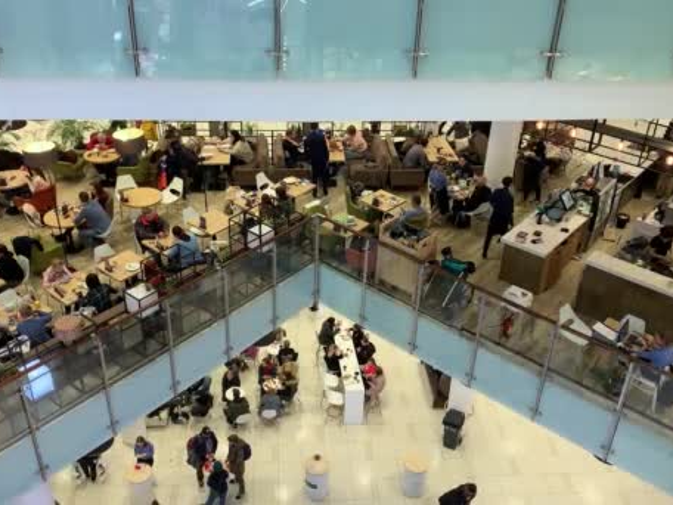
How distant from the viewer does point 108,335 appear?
10.8 metres

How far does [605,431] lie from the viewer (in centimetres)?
1144

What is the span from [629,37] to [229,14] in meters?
5.03

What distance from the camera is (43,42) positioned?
9.26 m

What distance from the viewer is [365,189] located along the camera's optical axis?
55.7 ft

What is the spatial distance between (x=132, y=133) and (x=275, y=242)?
25.0ft

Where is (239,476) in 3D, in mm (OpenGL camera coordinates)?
(-1897, -4387, -15212)

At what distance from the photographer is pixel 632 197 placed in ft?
56.6

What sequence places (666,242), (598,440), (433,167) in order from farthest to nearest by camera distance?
(433,167)
(666,242)
(598,440)

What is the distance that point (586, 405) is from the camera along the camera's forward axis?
37.5ft

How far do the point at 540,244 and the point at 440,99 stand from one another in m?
4.40

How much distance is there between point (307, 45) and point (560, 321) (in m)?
5.58

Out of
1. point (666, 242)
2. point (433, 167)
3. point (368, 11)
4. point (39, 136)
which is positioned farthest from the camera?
point (39, 136)

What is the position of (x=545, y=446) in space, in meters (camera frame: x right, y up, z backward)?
(4.51, -4.20, -16.88)

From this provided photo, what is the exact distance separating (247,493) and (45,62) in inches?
381

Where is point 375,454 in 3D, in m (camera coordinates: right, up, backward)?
(0.83, -4.29, -16.56)

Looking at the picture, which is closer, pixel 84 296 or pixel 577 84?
pixel 577 84

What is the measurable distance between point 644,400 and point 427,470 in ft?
18.8

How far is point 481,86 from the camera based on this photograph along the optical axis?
1014 centimetres

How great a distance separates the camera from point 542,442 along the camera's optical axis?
16986 millimetres

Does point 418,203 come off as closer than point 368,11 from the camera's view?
No

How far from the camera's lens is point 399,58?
32.2ft

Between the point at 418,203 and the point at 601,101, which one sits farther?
the point at 418,203
